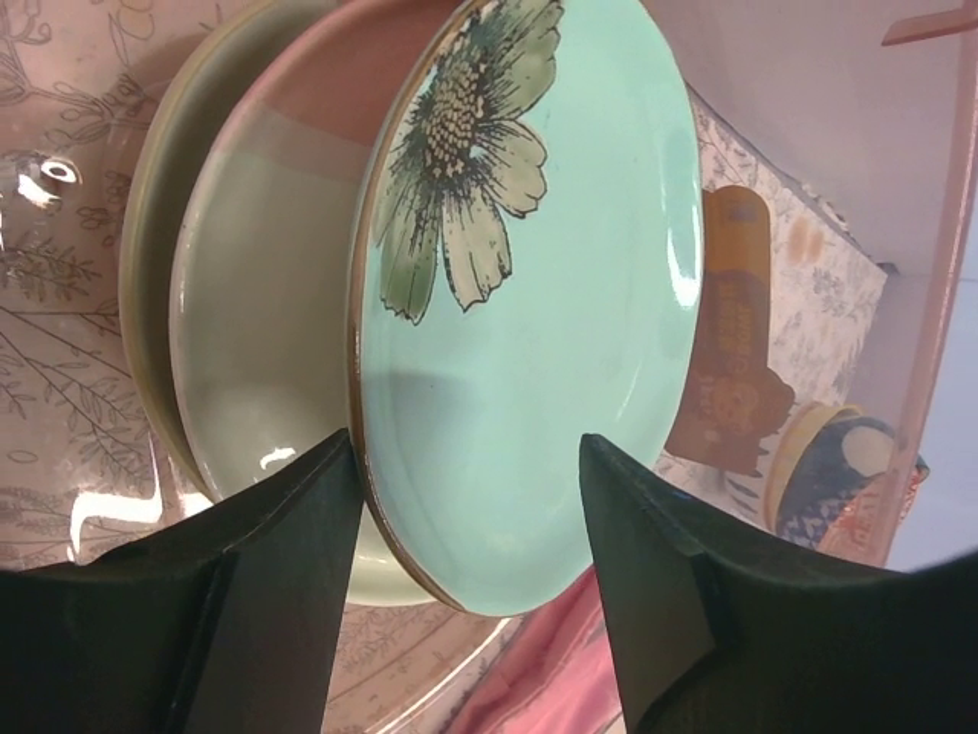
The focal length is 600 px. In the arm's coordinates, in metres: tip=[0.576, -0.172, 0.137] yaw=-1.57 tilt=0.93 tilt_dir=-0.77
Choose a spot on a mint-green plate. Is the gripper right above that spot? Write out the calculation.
Mint-green plate: at (527, 268)
Spot straight below the gripper: (432, 428)
Gap right in the image ≈ 0.041 m
Gap up in the image ≈ 0.040 m
Image right, in the arm's axes = (cos(yaw), sin(yaw)) = (cos(-1.57), sin(-1.57)) = (0.001, -1.000)
Image up, in the arm's axes = (-sin(yaw), cos(yaw)) = (1.000, 0.001)
Move = gap right × image right + gap up × image up = 0.041 × (0.001, -1.000) + 0.040 × (1.000, 0.001) = (0.040, -0.041) m
Target = tip + move = (0.576, -0.172) + (0.040, -0.041) = (0.616, -0.213) m
Distance to move = √(0.040² + (-0.041)²) = 0.057 m
Lined up (within 0.02 m)? 0.057 ≥ 0.02, so no
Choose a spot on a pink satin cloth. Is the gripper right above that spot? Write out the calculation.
Pink satin cloth: at (572, 695)
Spot straight below the gripper: (432, 428)
Gap right in the image ≈ 0.195 m
Gap up in the image ≈ -0.277 m
Image right, in the arm's axes = (cos(yaw), sin(yaw)) = (cos(-1.57), sin(-1.57)) = (0.001, -1.000)
Image up, in the arm's axes = (-sin(yaw), cos(yaw)) = (1.000, 0.001)
Move = gap right × image right + gap up × image up = 0.195 × (0.001, -1.000) + (-0.277) × (1.000, 0.001) = (-0.277, -0.195) m
Target = tip + move = (0.576, -0.172) + (-0.277, -0.195) = (0.299, -0.367) m
Distance to move = √((-0.277)² + (-0.195)²) = 0.339 m
Lined up (within 0.02 m)? 0.339 ≥ 0.02, so no
